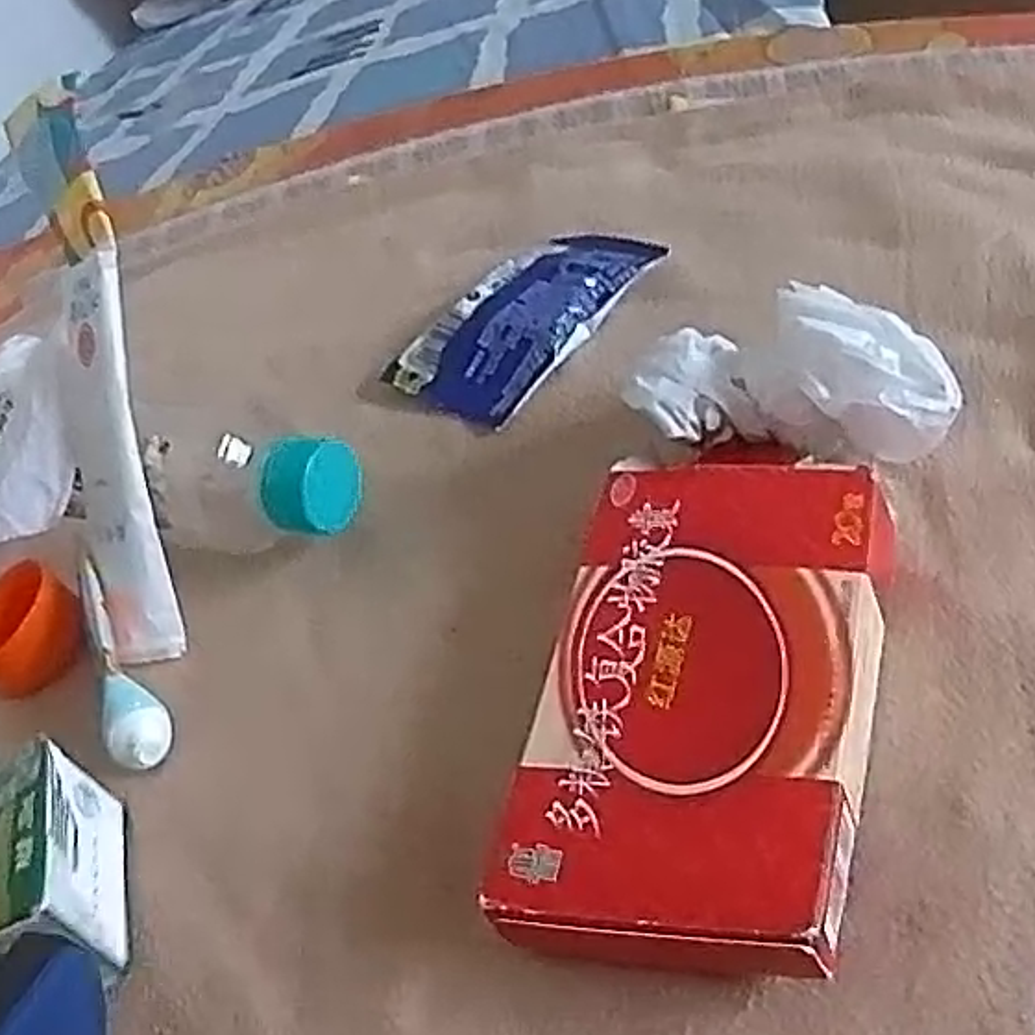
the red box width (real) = 8 centimetres
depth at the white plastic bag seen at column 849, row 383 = 29 centimetres
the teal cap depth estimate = 35 centimetres
